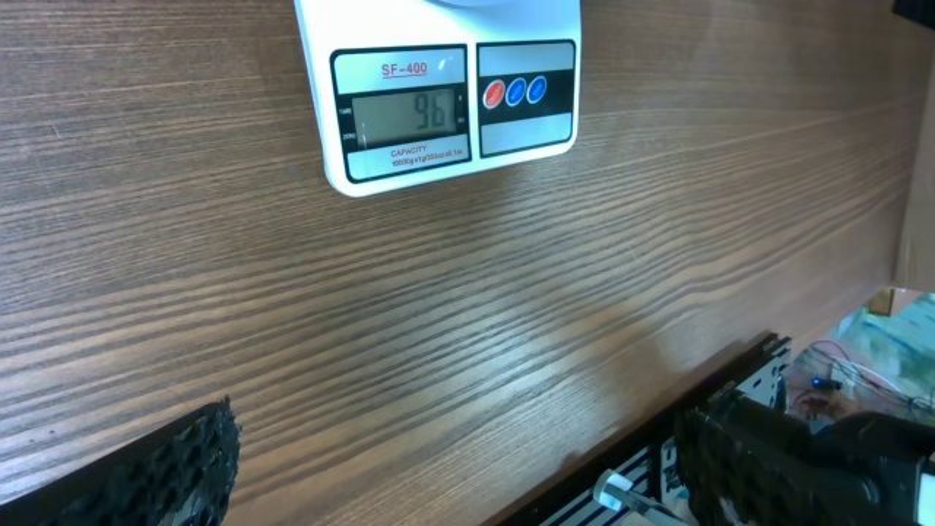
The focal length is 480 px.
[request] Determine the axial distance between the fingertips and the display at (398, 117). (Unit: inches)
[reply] Roughly 5.8 in.
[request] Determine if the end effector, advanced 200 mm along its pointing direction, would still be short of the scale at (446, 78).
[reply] no
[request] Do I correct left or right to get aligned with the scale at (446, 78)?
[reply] Should be left.
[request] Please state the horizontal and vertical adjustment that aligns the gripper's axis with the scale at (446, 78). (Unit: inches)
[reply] In gripper coordinates, pointing the fingers straight at the scale at (446, 78) calls for a shift of 0.4 in to the left and 2.1 in up.
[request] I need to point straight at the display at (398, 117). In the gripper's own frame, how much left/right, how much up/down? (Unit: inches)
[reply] It's 1.2 in to the left and 1.5 in up.
